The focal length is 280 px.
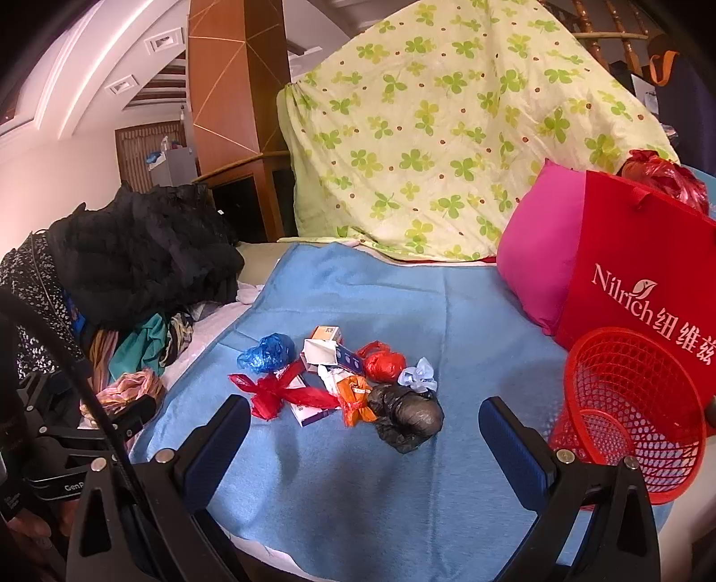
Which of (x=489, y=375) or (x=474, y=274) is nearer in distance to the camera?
(x=489, y=375)

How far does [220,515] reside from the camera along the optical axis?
256 millimetres

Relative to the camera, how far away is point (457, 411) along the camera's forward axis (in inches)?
14.21

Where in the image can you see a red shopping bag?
(639,268)

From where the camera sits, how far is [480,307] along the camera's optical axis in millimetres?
583

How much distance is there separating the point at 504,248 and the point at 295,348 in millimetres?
572

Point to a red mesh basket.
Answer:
(627,412)

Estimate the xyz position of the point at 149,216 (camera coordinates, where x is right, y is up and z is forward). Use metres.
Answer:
(-0.615, 0.285, 0.577)

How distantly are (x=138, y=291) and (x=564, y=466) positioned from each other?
0.838m

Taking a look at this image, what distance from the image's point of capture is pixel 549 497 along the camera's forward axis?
4.9 centimetres

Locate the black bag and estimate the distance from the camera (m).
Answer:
(409, 417), 0.320 m

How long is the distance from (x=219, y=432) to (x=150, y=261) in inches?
32.88

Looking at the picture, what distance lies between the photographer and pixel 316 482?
30.0cm

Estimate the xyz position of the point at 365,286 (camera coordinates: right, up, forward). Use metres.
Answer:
(0.007, 0.079, 0.743)

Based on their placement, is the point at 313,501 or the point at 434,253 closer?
the point at 313,501

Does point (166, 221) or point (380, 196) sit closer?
point (166, 221)

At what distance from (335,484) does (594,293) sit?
470 millimetres

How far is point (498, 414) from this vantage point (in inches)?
3.50

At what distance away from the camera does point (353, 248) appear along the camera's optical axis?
0.846m

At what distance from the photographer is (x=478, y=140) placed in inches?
32.08
